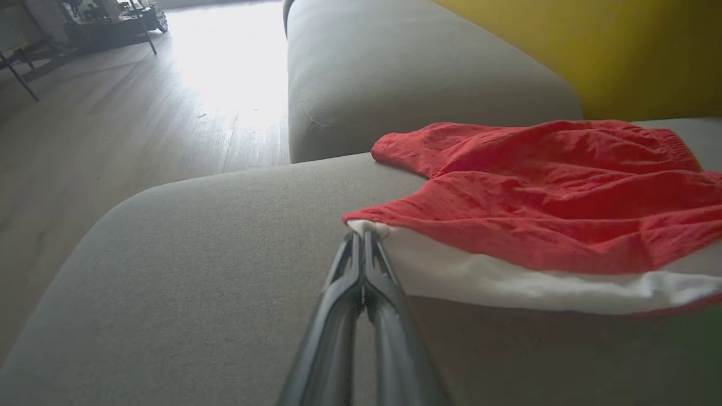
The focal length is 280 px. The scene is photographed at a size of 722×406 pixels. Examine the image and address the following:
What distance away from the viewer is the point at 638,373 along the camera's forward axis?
161mm

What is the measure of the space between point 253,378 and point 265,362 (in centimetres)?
1.1

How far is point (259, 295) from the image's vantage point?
0.698 ft

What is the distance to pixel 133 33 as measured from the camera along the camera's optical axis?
1.735 meters

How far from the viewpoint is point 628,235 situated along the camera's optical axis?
16.8 cm

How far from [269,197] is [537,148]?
0.272 metres

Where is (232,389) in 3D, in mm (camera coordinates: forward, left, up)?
(171, 81, -125)

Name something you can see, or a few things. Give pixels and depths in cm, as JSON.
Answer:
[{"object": "floor", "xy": [113, 141], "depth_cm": 99.1}, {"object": "garment", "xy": [542, 192], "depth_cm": 21.6}]

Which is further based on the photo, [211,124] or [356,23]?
[211,124]

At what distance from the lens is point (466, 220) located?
0.585ft

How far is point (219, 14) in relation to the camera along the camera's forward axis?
212.7cm

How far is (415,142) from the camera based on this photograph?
0.315 metres

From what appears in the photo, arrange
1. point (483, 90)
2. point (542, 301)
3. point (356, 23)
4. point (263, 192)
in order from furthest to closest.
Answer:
point (356, 23) > point (483, 90) > point (263, 192) > point (542, 301)

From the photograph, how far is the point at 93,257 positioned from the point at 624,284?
0.424 metres

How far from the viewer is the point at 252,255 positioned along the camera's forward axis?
239mm

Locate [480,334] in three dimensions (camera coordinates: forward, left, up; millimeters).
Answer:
(183, -82, -95)

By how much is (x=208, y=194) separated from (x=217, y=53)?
1612 millimetres

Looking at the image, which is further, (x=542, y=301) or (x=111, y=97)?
(x=111, y=97)
